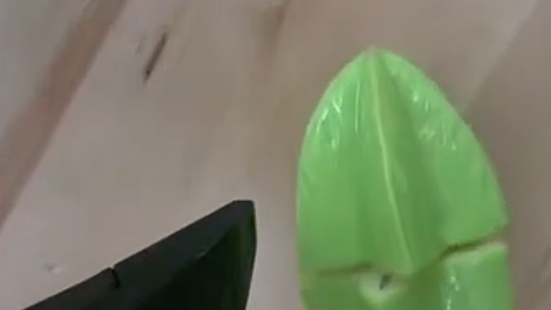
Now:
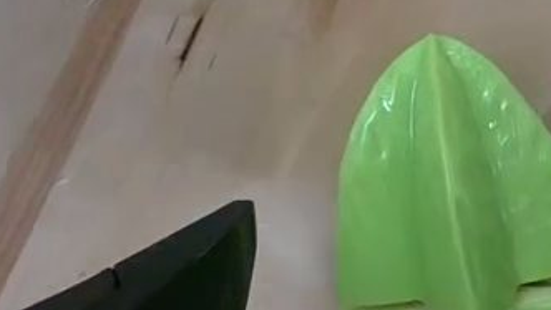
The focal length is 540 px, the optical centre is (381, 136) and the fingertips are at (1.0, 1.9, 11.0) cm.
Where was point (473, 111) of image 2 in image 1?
[406, 109]
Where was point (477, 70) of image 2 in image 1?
[408, 76]
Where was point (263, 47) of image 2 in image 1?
[219, 58]
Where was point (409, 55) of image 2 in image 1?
[353, 66]
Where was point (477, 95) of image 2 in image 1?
[408, 96]
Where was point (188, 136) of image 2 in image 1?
[153, 135]
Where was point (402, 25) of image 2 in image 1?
[340, 38]
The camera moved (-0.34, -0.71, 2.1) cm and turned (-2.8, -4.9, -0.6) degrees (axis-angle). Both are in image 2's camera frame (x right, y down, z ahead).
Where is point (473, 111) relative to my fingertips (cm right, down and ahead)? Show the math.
In image 1: (406, 109)
Lens distortion: small
Corrected for the turn = (406, 109) rotated by (2.8, 4.9, 0.6) degrees = (453, 83)
Disparity in y = 83 - 111 = -28 px
Pixels from centre = 83 - 136 = -53 px
Depth = (focal length · move down - pixels from centre · move ahead) / disparity = (540 · (-0.71) - (-53) · 2.1) / (-28) = (-383.4 - (-111.3)) / (-28) = -272.1 / (-28) = 9.7 cm
Right of the camera = (x - centre x) · depth / focal length = (473 - 381) · 9.7 / 540 = 1.7 cm
Down from the camera = (y - centre y) · depth / focal length = (111 - 136) · 9.7 / 540 = -0.4 cm
From the fingertips = (right, down, depth) - fingertips = (1.7, -0.4, 9.7) - (1.0, 1.9, 11.0) = (0.7, -2.3, -1.3) cm
Between the fingers? no
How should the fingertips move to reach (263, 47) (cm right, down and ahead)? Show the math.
In image 1: (219, 58)
Lens distortion: small, but the shift is too small to rely on once the turn is undone
Depth by eye ≈ 11.1 cm
Right of the camera = (x - centre x) · depth / focal length = (263 - 381) · 11.1 / 540 = -2.4 cm
Down from the camera = (y - centre y) · depth / focal length = (47 - 136) · 11.1 / 540 = -1.8 cm
From the fingertips = (right, down, depth) - fingertips = (-2.4, -1.8, 11.1) - (1.0, 1.9, 11.0) = (-3.4, -3.7, 0.1) cm
Between the fingers? no
